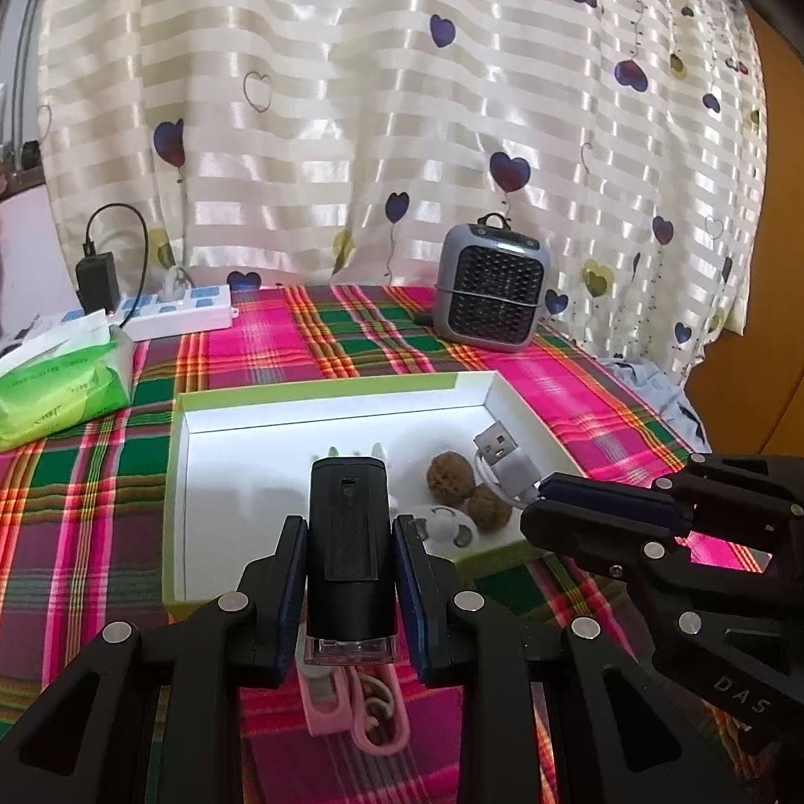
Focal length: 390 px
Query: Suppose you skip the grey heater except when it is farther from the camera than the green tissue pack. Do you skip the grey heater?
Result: no
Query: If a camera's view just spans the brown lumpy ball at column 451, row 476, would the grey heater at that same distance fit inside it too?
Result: no
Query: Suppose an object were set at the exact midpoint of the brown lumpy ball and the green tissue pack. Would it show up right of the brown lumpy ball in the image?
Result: no
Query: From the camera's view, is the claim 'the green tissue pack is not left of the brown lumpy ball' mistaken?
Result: yes
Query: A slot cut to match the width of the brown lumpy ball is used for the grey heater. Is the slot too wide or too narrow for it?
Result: too narrow
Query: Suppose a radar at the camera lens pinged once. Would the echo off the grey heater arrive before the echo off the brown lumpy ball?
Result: no
